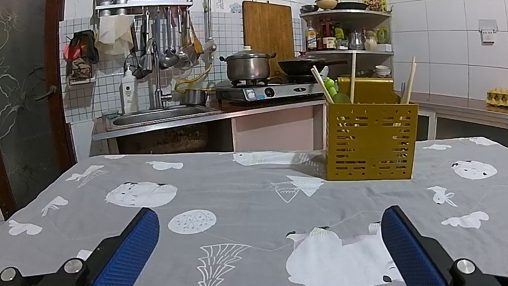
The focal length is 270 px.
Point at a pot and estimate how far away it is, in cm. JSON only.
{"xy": [249, 66], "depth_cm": 142.8}
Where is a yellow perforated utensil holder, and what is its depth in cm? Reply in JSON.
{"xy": [371, 141], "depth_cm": 41.3}
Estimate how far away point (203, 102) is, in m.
1.540
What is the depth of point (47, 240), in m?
0.234
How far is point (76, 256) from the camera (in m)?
0.224
